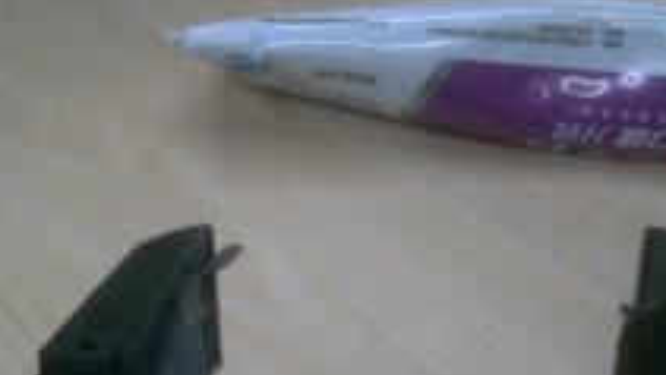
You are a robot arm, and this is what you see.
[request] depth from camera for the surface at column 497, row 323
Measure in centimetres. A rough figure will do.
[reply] 15 centimetres
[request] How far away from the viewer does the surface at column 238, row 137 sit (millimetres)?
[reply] 202 millimetres
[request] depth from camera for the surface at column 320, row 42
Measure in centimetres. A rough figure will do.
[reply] 18 centimetres
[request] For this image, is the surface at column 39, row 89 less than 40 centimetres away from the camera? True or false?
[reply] true
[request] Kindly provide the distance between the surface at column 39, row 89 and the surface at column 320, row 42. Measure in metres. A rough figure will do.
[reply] 0.11 metres
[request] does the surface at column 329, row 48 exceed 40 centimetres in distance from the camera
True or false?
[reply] false
